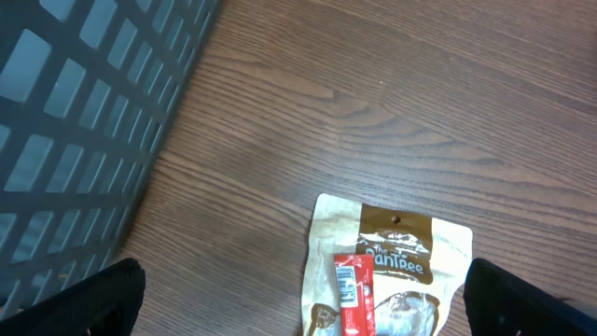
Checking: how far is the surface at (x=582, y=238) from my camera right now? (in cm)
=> 30.1 cm.
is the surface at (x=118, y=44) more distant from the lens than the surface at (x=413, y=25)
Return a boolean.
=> False
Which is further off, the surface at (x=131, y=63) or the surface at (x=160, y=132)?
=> The surface at (x=160, y=132).
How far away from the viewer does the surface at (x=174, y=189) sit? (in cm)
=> 29.3 cm.
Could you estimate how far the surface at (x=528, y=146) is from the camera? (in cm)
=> 31.1 cm.
